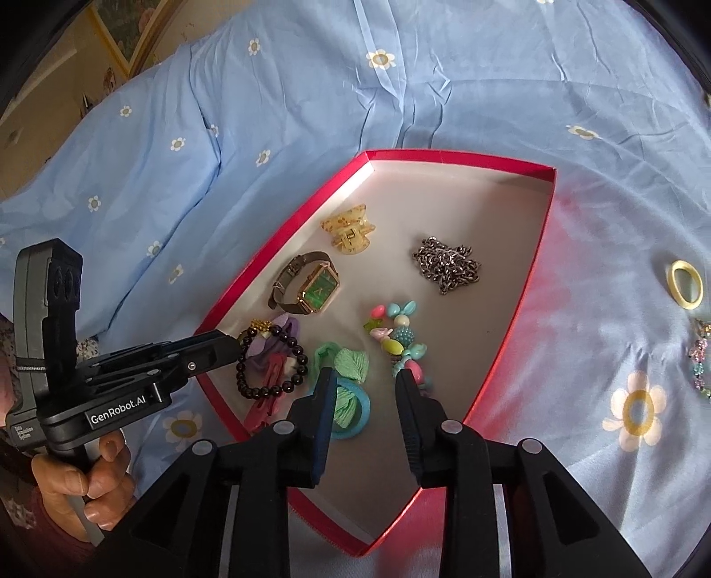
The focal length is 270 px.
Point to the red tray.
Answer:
(531,262)

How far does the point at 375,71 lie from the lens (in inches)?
12.64

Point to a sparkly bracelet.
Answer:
(701, 356)

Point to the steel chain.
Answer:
(447, 265)

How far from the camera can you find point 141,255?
0.50 metres

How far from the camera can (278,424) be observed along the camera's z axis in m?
0.08

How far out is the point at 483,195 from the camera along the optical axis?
0.21 meters

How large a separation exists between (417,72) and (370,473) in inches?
19.47

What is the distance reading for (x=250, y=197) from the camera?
16.61 inches

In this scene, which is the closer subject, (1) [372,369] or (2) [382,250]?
(1) [372,369]

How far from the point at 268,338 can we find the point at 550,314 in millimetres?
188

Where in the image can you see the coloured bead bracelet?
[396, 340]

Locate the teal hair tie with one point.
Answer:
[360, 409]

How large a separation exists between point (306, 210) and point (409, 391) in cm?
21.5

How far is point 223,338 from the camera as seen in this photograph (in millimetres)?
158

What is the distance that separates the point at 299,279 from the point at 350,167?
0.468ft

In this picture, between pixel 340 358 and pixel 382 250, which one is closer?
pixel 340 358

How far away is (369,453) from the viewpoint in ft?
0.43

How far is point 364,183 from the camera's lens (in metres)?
0.28

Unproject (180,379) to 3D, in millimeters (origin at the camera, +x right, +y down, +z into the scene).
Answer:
(-100, 41, 123)

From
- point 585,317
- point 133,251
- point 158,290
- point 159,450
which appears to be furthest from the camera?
point 133,251

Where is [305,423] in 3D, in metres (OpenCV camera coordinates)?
(-0.018, 0.038, 0.082)

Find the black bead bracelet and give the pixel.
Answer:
(271, 363)
